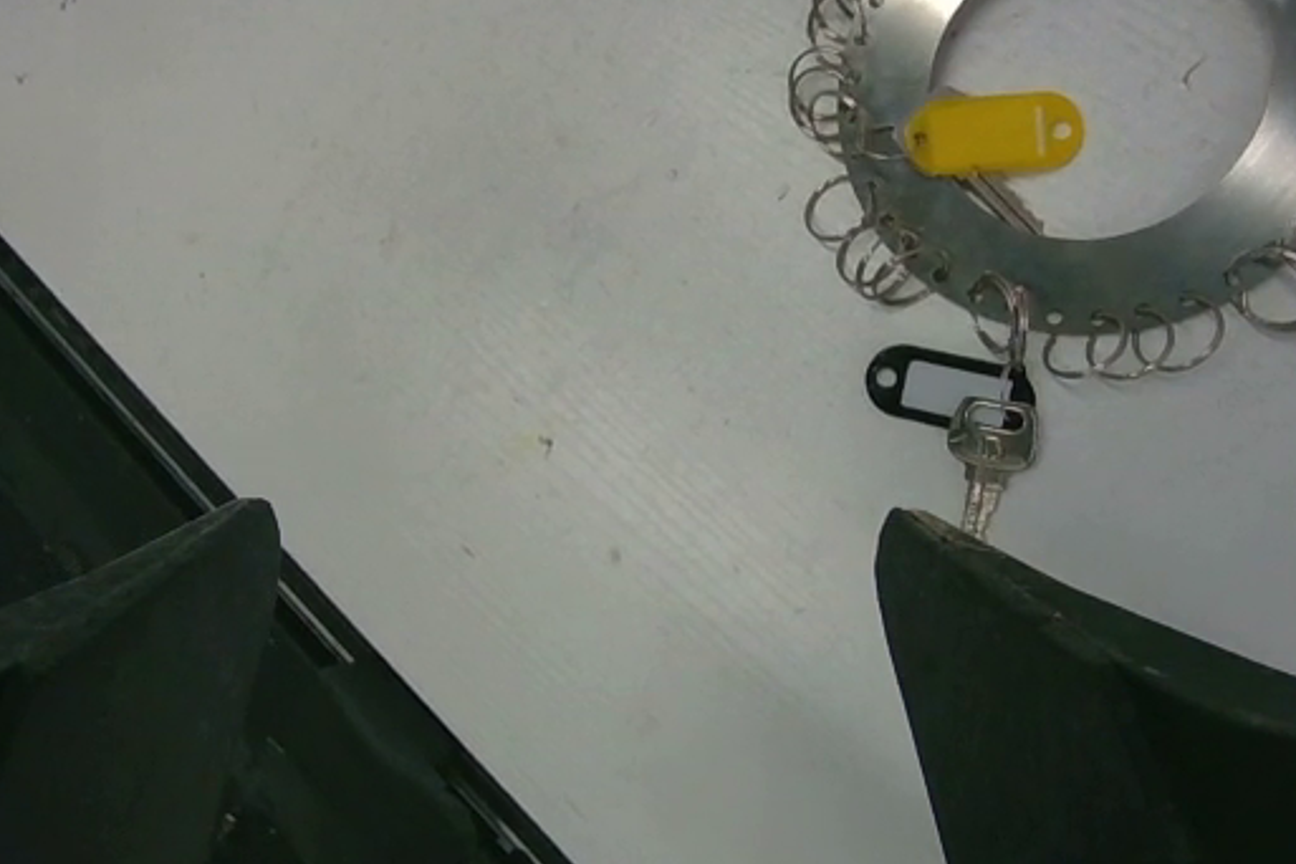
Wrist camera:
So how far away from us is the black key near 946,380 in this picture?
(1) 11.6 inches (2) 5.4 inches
1
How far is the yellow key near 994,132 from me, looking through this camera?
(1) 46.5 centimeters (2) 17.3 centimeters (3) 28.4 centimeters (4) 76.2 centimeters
3
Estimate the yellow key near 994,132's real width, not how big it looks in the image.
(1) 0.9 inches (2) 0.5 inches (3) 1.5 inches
1
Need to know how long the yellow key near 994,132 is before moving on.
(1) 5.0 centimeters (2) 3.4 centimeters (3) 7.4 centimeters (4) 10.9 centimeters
1
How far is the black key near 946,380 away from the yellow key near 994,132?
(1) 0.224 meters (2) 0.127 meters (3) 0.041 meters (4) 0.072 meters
4
